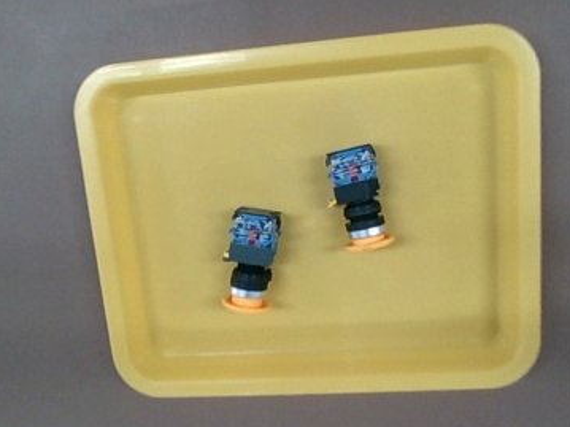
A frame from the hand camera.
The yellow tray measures 13.2 inches across.
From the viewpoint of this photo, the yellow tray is 19.0 inches away.
